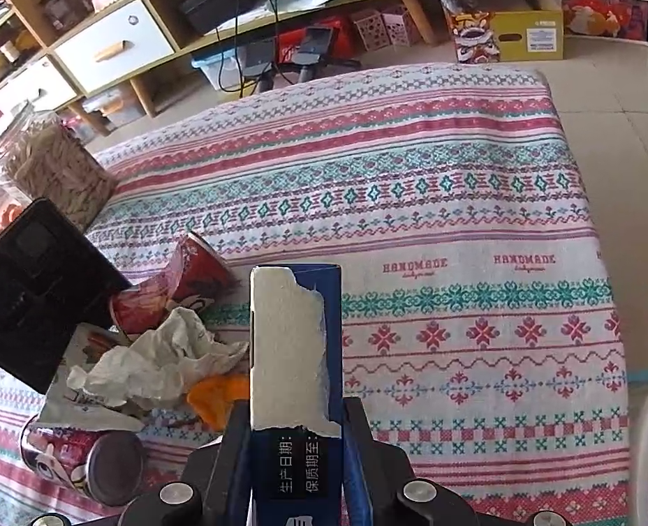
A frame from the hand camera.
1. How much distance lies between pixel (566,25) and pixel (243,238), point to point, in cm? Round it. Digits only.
106
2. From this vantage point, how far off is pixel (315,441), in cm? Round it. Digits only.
10
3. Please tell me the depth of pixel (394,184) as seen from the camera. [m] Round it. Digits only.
0.31
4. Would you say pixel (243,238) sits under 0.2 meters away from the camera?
no
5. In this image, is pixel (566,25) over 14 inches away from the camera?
yes
